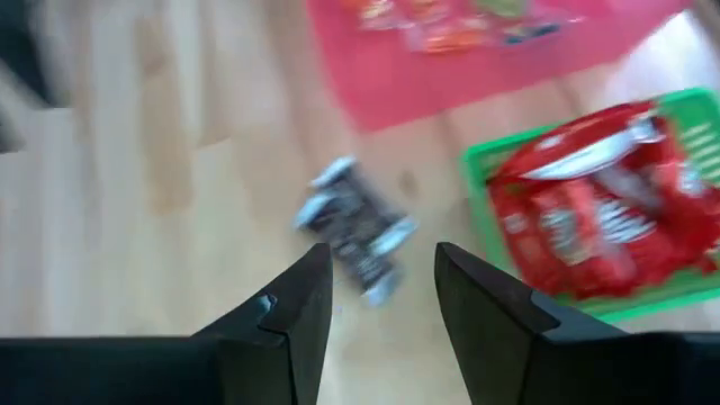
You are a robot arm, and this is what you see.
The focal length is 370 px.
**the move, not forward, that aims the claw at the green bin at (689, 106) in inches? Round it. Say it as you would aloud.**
Seven inches to the right, one inch up

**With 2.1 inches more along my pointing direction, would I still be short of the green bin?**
Yes

